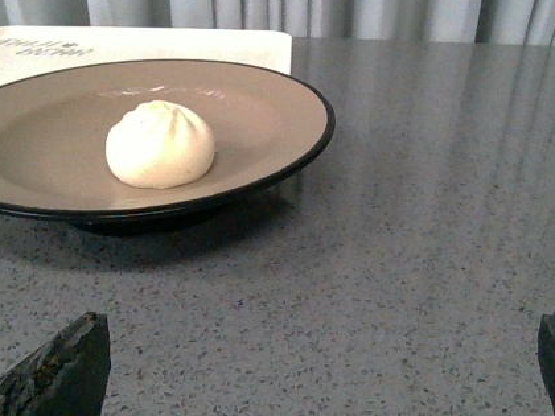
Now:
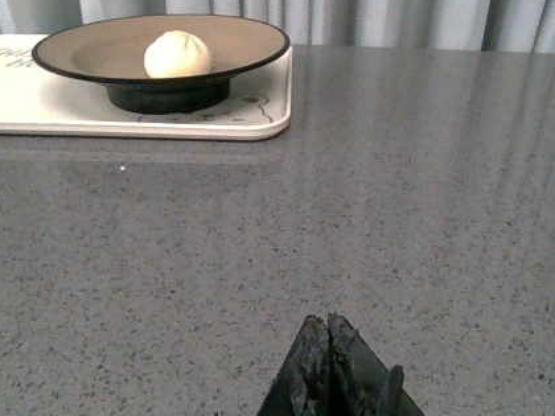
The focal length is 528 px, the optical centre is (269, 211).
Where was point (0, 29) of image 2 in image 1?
[9, 22]
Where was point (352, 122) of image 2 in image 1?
[348, 102]
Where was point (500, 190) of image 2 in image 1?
[488, 161]
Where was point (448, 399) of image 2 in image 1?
[433, 327]
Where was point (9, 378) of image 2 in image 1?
[27, 309]
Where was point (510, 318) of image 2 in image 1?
[493, 264]
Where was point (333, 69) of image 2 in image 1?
[331, 58]
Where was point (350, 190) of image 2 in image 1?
[346, 160]
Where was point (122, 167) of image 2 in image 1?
hidden
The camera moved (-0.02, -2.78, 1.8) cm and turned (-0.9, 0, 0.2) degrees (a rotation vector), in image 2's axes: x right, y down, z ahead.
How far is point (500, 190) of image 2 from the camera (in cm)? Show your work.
Same point in image 1: (488, 161)
Lens distortion: small
With the camera's turn undone = (488, 161) rotated by (0.9, 0, -0.2) degrees = (488, 152)
Shift in y = 152 − 190 = -38 px
Pixels from centre = 152 − 211 = -59 px
Depth = (focal length × move down − pixels from centre × move ahead) ÷ shift = (528 × (-2.78) − (-59) × 1.8) ÷ (-38) = (-1467.84 − (-106.2)) ÷ (-38) = -1361.64 ÷ (-38) = 35.8 cm
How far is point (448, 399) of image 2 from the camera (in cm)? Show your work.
Same point in image 1: (433, 327)
Lens distortion: small
With the camera's turn undone = (433, 327) rotated by (0.9, 0, -0.2) degrees = (433, 318)
Shift in y = 318 − 399 = -81 px
Pixels from centre = 318 − 211 = 107 px
Depth = (focal length × move down − pixels from centre × move ahead) ÷ shift = (528 × (-2.78) − 107 × 1.8) ÷ (-81) = (-1467.84 − 192.6) ÷ (-81) = -1660.44 ÷ (-81) = 20.5 cm
